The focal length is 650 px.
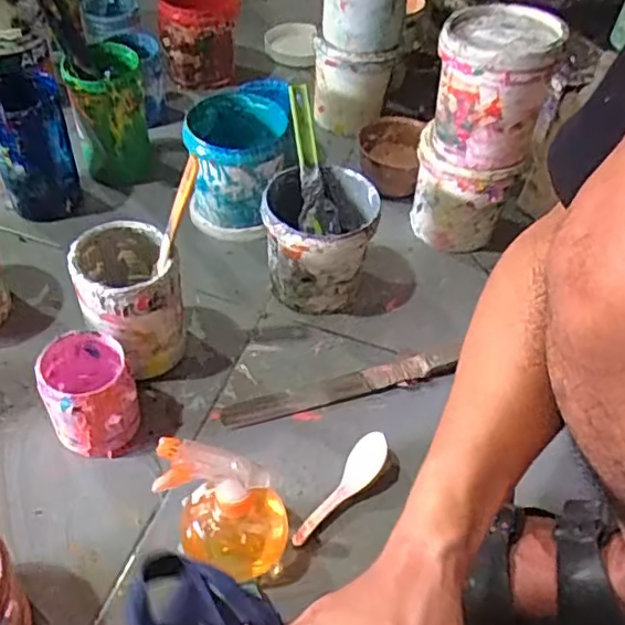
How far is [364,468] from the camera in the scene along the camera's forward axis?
0.606 meters

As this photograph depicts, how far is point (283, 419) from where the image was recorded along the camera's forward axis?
2.151ft

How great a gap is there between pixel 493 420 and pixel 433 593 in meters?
0.100

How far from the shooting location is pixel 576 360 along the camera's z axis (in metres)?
0.277

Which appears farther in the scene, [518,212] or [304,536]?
[518,212]

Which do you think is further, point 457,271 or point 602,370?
point 457,271

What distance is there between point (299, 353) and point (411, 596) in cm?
41.7

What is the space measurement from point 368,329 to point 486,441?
0.397 m

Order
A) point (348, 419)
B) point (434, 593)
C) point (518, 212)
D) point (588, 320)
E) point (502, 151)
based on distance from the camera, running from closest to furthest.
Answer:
point (588, 320) → point (434, 593) → point (348, 419) → point (502, 151) → point (518, 212)

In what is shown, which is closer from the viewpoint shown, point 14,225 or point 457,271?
point 14,225

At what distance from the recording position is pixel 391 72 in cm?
94.2

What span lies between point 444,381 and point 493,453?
353 mm

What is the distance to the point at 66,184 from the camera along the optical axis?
85.3 centimetres

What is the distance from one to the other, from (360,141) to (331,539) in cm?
62.7

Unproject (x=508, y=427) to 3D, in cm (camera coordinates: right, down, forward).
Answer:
(10.7, 6.4, 36.1)

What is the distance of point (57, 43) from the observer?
0.930 metres

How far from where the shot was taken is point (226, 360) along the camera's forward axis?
71.1 cm

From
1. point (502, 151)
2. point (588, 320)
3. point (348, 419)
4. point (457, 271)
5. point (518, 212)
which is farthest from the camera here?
point (518, 212)

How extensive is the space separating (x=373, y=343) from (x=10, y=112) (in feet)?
1.617

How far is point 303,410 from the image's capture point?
667 mm

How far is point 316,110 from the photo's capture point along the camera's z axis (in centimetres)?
93.1

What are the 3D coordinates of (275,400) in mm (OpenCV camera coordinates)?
(-39, 92, 672)

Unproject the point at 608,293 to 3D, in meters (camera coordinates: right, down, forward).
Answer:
(0.105, -0.006, 0.239)
